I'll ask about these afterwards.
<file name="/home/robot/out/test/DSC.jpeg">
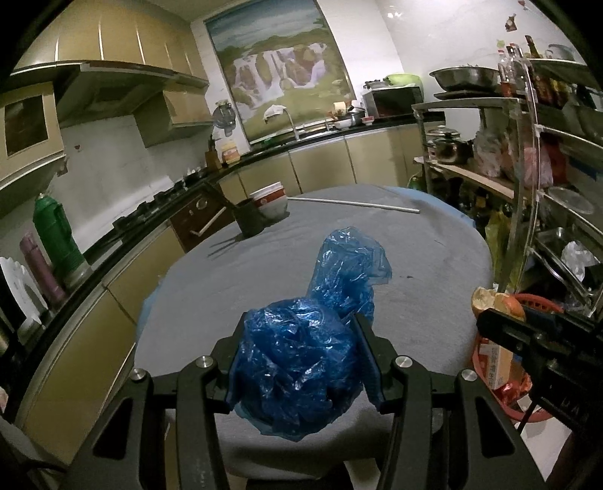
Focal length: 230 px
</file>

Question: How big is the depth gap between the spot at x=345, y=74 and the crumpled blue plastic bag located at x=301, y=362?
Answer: 157 cm

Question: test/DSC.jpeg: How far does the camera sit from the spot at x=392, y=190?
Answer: 66 cm

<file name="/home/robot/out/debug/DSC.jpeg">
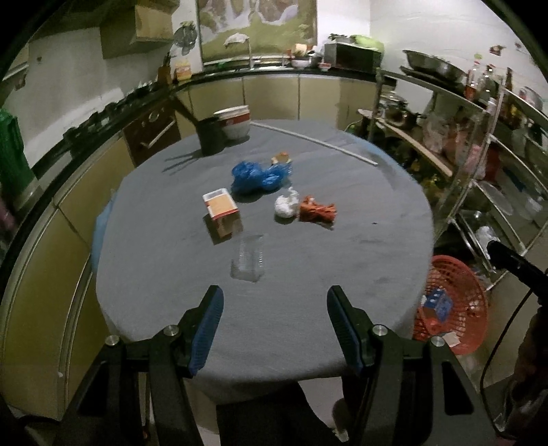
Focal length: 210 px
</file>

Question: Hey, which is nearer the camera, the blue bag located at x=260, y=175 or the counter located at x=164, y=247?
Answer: the counter

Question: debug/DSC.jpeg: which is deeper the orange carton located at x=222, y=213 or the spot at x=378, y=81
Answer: the spot at x=378, y=81

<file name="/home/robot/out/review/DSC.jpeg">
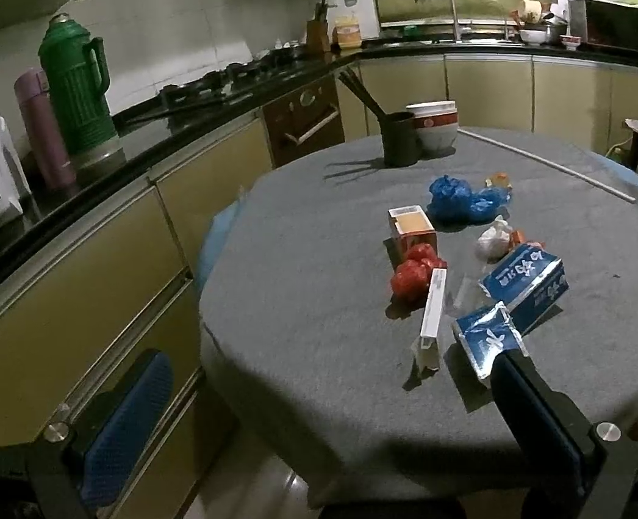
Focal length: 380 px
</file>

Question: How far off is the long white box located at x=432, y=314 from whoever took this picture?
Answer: 34 cm

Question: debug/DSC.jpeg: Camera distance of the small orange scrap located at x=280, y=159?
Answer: 50 cm

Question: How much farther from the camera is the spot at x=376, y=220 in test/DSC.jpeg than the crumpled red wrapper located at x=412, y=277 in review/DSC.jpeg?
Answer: 14 cm

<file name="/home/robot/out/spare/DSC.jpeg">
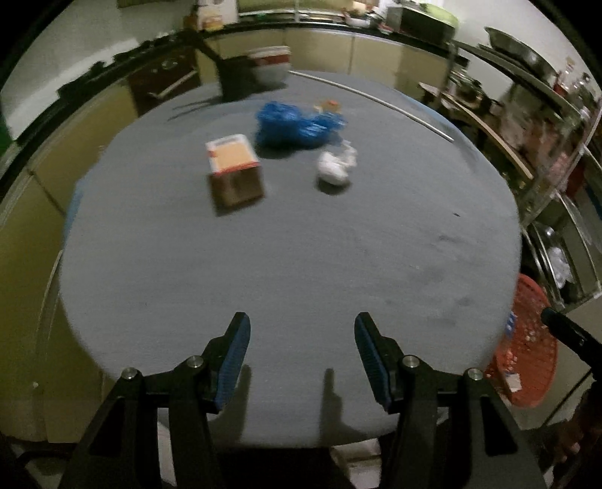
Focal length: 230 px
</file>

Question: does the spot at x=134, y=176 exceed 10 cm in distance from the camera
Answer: yes

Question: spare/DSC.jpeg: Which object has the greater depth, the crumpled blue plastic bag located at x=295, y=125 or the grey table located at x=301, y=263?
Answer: the crumpled blue plastic bag

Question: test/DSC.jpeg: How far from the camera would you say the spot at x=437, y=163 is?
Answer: 88 cm

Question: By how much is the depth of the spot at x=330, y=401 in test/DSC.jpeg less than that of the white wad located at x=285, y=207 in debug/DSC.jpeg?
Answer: 29 cm

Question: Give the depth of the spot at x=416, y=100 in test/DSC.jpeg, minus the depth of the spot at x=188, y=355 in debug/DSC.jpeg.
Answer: 131 cm

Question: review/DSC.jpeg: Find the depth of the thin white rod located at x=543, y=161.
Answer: 65 cm

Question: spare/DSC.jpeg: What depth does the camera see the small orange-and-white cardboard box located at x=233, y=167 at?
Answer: 21 cm

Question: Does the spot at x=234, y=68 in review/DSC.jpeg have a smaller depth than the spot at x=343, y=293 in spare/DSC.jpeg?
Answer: no

